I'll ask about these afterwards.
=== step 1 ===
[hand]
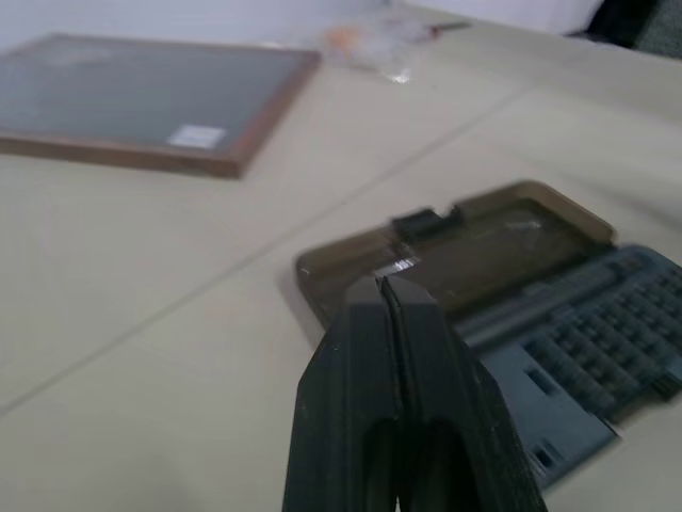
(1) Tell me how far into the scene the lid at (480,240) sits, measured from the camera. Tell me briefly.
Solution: About 27.9 cm from the camera.
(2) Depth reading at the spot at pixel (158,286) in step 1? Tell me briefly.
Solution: 24.9 cm from the camera.
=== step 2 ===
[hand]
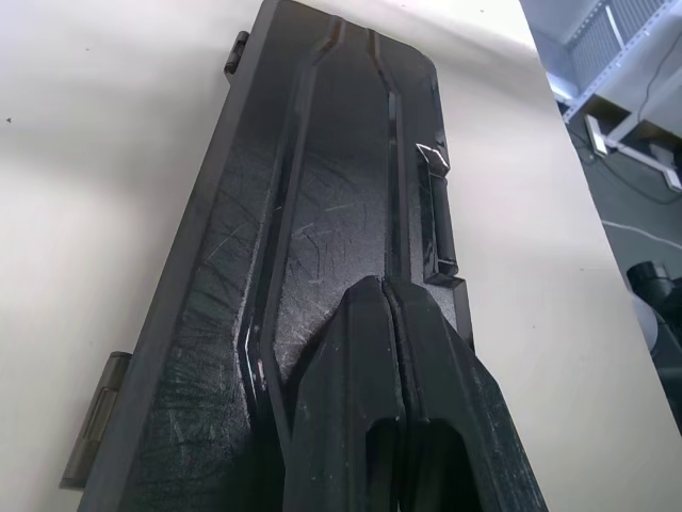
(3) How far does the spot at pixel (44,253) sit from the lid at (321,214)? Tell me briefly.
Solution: 7.0 cm or so.
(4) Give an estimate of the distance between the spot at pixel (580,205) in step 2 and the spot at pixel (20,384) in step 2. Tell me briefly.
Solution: 23.0 cm
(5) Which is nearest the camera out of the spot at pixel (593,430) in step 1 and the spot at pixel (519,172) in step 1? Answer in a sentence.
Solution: It looks like the spot at pixel (593,430) in step 1 is nearer.
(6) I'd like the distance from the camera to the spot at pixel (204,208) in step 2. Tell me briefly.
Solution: 10.1 cm.
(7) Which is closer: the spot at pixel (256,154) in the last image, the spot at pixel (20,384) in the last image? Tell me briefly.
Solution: The spot at pixel (20,384) in the last image.
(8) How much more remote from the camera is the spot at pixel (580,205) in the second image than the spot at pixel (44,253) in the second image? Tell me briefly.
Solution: Approximately 10.6 cm.
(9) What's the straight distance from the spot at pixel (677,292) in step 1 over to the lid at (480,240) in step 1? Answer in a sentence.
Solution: They're about 11.0 cm apart.
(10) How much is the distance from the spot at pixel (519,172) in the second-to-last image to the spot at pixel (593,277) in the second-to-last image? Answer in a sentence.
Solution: My estimate is 14.3 cm.
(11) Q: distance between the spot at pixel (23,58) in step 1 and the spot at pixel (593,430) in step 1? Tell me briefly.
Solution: About 65.5 cm, straight-line.
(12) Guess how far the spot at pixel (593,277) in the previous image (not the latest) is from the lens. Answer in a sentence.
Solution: I'd estimate 23.5 cm.
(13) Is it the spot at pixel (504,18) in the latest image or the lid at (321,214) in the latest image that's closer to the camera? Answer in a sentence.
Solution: The lid at (321,214) in the latest image is closer to the camera.
